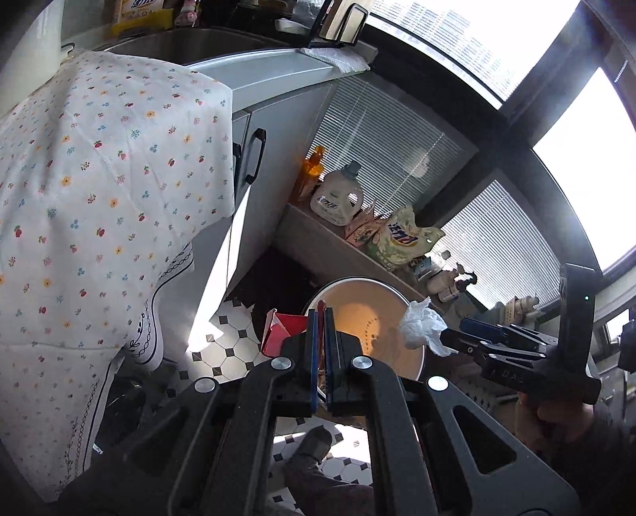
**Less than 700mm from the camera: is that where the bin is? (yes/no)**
yes

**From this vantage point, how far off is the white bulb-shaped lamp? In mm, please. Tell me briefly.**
I can't find the white bulb-shaped lamp in this picture.

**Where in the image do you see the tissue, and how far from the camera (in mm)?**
(423, 328), 241mm

